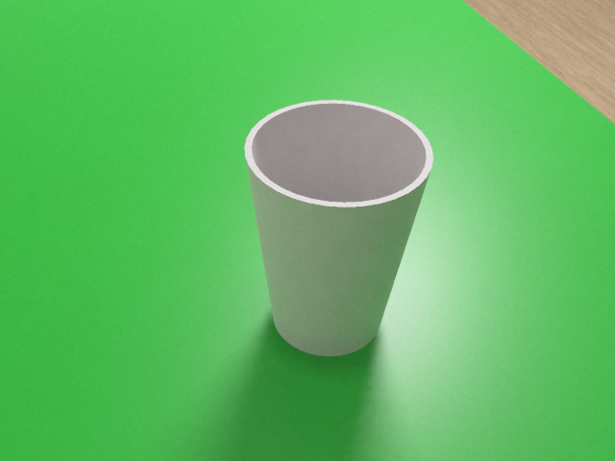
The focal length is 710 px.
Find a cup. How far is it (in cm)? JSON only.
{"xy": [333, 242], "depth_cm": 29.5}
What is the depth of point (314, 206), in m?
0.281
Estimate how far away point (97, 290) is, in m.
0.388
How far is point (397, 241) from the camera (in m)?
0.311
